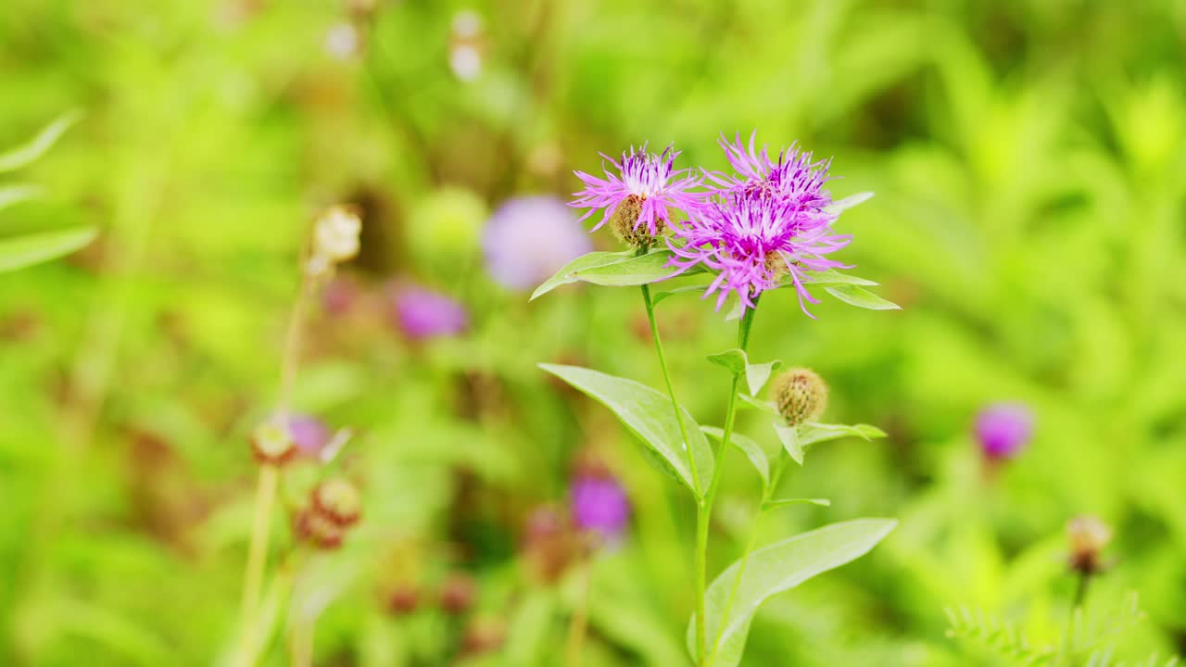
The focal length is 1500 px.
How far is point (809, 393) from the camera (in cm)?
39.3
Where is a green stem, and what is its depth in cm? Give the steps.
Position in the image: (688, 448)
Edge pixels: (649, 285), (702, 651)
Size in the image = sqrt((702 - 649)**2 + (651 - 285)**2) = 370 px
Real size ~ 9.5 cm
Distance = focal length * real size / size in the image = 1500 * 9.5 / 370 = 38.5 cm
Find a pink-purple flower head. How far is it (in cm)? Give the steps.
Position in the image: (758, 245)
Edge pixels: (668, 245), (851, 240)
Size in the image = sqrt((851 - 668)**2 + (245 - 240)**2) = 183 px
Real size ~ 4.5 cm
Distance = focal length * real size / size in the image = 1500 * 4.5 / 183 = 36.9 cm
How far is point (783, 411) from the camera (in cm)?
39.5
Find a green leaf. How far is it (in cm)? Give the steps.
Position in the image: (648, 421)
Edge pixels: (541, 363), (712, 472)
Size in the image = sqrt((712 - 541)**2 + (472 - 363)**2) = 203 px
Real size ~ 5.2 cm
Distance = focal length * real size / size in the image = 1500 * 5.2 / 203 = 38.4 cm
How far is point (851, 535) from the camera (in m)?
0.394
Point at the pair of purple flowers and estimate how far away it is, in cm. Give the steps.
Position in the image: (727, 214)
Edge pixels: (578, 176), (851, 240)
Size in the image = sqrt((851 - 578)**2 + (240 - 176)**2) = 280 px
Real size ~ 7.1 cm
Distance = focal length * real size / size in the image = 1500 * 7.1 / 280 = 38.0 cm
